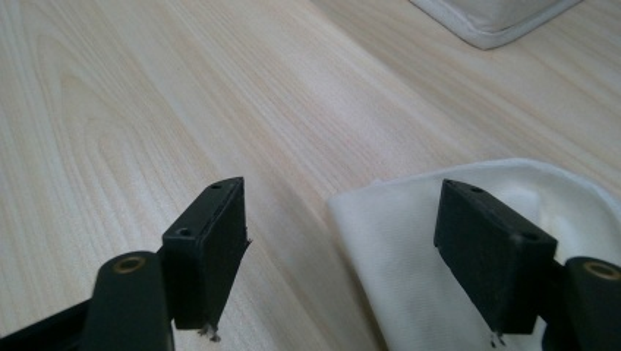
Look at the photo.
**Distance of the spot at (325, 183) from the lens in centimeters?**
13.4 cm

**Determine the distance from the spot at (172, 141) to the spot at (325, 183). Report lengths in centimeters.**
7.7 cm

**How far does the spot at (91, 72) lie from the point of view of this shot in centimeters?**
17.4 cm

**how about the spot at (296, 145), is it farther than 30 cm from the camera
(Y/N)**
N

**Which is closest to the camera between the spot at (280, 56) and the spot at (447, 198)?**
The spot at (447, 198)

**Estimate how far from the lens the spot at (172, 141) is. Report lengths in centimeters.**
15.1 cm

**Range to the spot at (147, 151) in centimeters?**
15.0 cm

